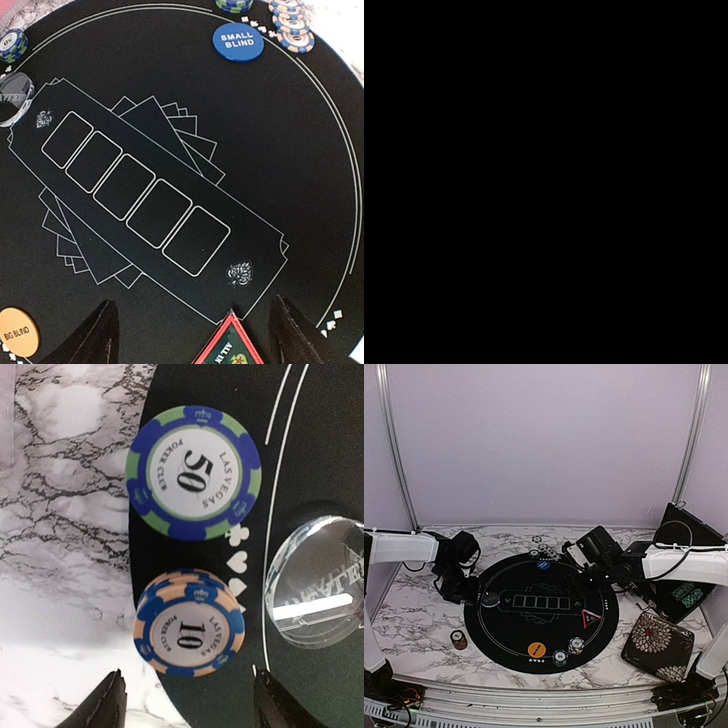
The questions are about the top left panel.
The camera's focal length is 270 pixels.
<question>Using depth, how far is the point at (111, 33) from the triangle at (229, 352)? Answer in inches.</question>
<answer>12.2</answer>
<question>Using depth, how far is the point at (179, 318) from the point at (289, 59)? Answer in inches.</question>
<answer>9.7</answer>
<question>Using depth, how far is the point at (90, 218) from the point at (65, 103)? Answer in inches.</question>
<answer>4.4</answer>
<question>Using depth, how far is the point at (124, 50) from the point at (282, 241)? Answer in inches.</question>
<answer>8.8</answer>
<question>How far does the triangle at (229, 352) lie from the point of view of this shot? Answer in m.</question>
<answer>0.176</answer>
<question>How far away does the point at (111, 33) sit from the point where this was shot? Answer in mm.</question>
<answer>243</answer>
